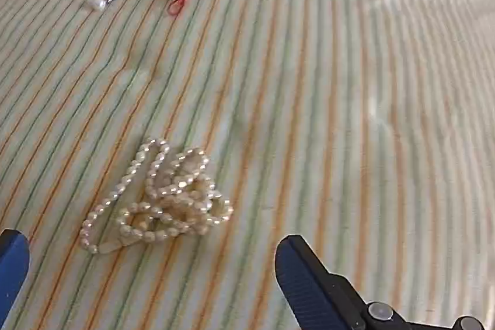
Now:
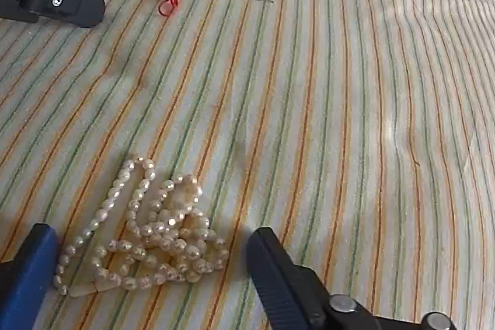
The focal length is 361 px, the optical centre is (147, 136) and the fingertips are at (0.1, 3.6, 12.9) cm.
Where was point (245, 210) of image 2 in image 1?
[245, 175]
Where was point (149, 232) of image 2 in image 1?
[164, 194]
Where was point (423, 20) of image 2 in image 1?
[410, 7]
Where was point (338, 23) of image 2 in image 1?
[329, 14]
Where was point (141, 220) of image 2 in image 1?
[157, 185]
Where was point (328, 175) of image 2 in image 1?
[317, 146]
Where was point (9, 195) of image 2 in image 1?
[45, 172]
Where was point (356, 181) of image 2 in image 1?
[343, 151]
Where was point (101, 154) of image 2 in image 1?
[124, 133]
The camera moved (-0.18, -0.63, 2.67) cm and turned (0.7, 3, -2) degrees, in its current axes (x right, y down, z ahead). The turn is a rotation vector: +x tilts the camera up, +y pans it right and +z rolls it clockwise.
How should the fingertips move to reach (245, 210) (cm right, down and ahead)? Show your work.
Same point in image 1: (245, 175)
Lens distortion: small
With the camera's turn undone = (245, 175) rotated by (-0.7, -3, 2) degrees = (224, 182)
Parallax in y = 182 − 210 = -28 px
Pixels from centre = 182 − 136 = 46 px
Depth = (focal length × move down − pixels from centre × move ahead) ÷ parallax = (361 × (-0.63) − 46 × 2.67) ÷ (-28) = (-227.43 − 122.82) ÷ (-28) = -350.25 ÷ (-28) = 12.5 cm
Right of the camera ≈ 3.5 cm
Down from the camera ≈ 2.7 cm
Offset = (right, down, depth) − fingertips = (3.5, 2.7, 12.5) − (0.1, 3.6, 12.9) = (3.4, -0.9, -0.4) cm
Between the fingers? maybe
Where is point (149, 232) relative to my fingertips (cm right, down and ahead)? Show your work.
Same point in image 1: (164, 194)
Lens distortion: too large to triangulate
Depth ≈ 11.5 cm
Right of the camera = (x − centre x) × depth ÷ focal length = (149 − 147) × 11.5 ÷ 361 = 0.1 cm
Down from the camera = (y − centre y) × depth ÷ focal length = (232 − 136) × 11.5 ÷ 361 = 3.1 cm
Offset = (right, down, depth) − fingertips = (0.1, 3.1, 11.5) − (0.1, 3.6, 12.9) = (0.0, -0.5, -1.4) cm
Between the fingers? yes
